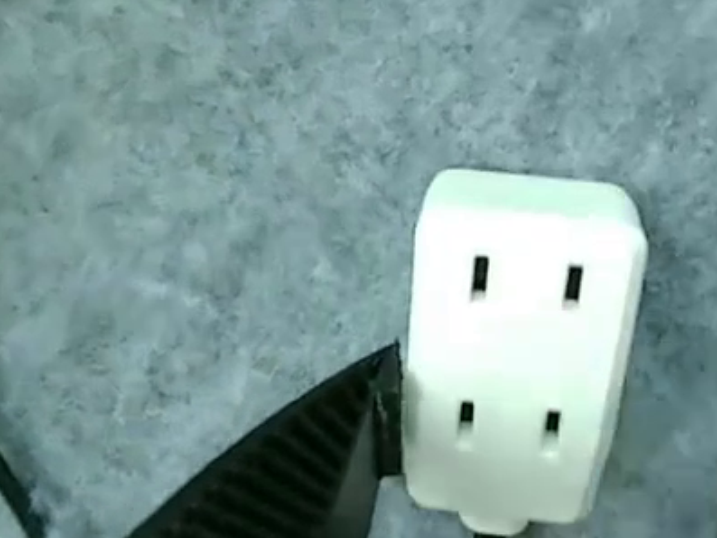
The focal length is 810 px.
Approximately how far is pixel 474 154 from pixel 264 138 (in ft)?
0.103

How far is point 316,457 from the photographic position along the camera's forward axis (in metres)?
0.104

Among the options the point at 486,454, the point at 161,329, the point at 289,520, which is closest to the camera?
the point at 289,520

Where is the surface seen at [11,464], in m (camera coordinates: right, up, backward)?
(-0.061, -0.035, -0.154)

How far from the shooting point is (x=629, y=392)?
13.1 centimetres

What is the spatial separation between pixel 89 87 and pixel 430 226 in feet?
0.186

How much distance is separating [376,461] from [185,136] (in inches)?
2.21

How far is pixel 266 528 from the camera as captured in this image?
0.093 metres

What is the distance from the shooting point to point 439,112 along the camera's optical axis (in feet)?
0.389

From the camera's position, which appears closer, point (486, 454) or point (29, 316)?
point (486, 454)

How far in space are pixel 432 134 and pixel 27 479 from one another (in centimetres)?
9.7

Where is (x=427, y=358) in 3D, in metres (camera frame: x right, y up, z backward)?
(0.009, -0.012, -0.112)

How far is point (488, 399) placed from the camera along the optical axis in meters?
0.112

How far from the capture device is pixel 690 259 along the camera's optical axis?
0.121 m

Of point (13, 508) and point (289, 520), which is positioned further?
point (13, 508)

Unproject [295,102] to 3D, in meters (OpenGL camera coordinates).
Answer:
(-0.009, 0.025, -0.121)

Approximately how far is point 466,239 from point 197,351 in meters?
0.056

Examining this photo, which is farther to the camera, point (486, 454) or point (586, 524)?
point (586, 524)

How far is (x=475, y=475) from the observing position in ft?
0.388

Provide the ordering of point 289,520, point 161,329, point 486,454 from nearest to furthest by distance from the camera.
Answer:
point 289,520, point 486,454, point 161,329

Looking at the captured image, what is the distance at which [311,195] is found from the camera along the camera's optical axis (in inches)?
4.98

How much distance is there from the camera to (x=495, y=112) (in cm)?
11.7
